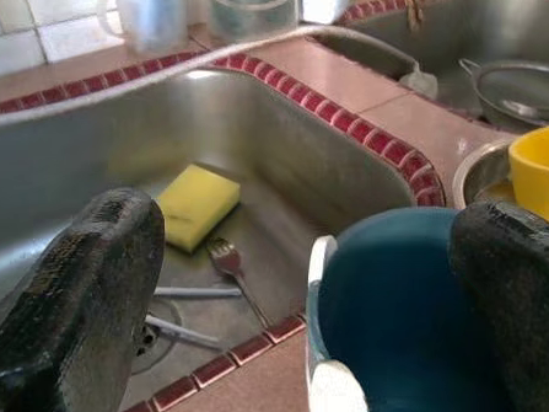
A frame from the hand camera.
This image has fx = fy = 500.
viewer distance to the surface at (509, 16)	70.7 cm
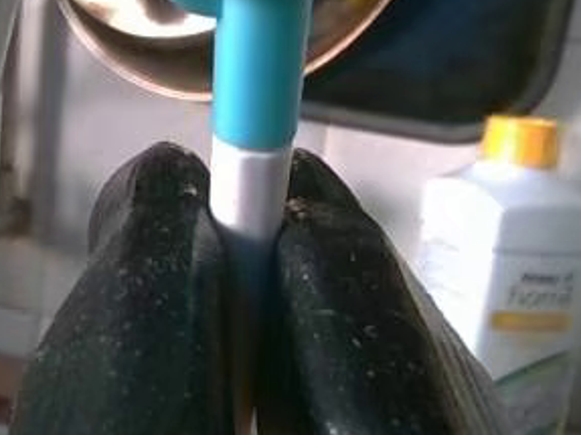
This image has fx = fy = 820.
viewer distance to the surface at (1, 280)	59.6 cm
